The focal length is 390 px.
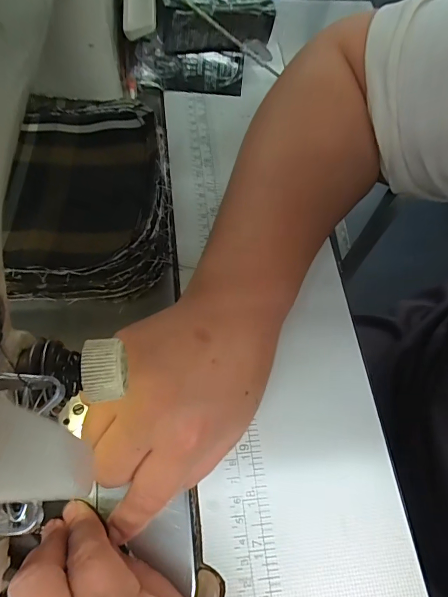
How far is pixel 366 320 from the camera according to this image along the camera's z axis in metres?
0.465

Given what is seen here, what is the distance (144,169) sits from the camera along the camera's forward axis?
0.816ft

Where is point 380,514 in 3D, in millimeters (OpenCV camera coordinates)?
(90, 125, 225)

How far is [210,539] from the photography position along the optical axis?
21.2 cm

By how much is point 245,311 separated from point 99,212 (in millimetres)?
109

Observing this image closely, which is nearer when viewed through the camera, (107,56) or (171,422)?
(171,422)

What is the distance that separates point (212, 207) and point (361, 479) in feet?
0.708

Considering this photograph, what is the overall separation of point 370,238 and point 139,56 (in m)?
0.666

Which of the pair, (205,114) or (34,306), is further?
(205,114)

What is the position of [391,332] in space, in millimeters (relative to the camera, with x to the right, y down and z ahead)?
(187, 39, 445)

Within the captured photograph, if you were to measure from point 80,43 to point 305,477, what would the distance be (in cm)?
30.8

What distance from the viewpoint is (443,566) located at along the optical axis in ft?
1.076

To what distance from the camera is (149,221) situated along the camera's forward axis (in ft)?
0.745

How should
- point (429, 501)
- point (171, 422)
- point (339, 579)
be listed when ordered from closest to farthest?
1. point (171, 422)
2. point (339, 579)
3. point (429, 501)

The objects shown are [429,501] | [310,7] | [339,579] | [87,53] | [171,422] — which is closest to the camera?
[171,422]

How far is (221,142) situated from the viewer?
0.341 metres

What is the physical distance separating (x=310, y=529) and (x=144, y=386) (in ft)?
0.426

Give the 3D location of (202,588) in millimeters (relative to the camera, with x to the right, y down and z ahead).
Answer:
(-11, 154, 201)

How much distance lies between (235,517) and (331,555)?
0.057 metres

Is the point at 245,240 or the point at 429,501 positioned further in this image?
the point at 429,501

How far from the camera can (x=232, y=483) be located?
0.225 m

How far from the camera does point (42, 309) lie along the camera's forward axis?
0.270m

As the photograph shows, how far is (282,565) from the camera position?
0.210 m
